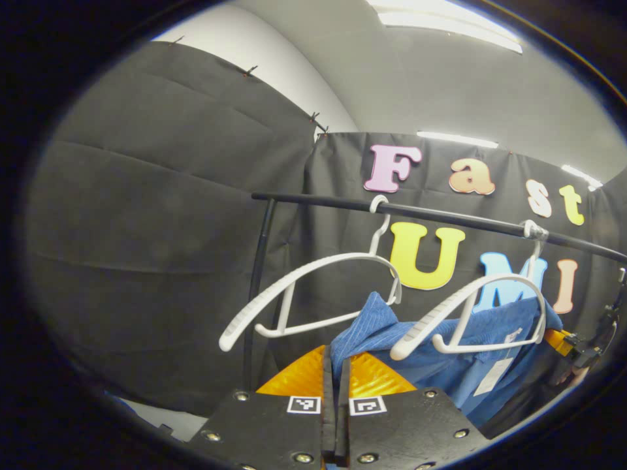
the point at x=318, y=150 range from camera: 1304 mm
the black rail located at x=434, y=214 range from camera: 243 mm
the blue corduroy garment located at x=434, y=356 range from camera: 122 mm
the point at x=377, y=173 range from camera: 1082 mm
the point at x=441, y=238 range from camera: 820 mm
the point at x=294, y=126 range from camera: 1148 mm
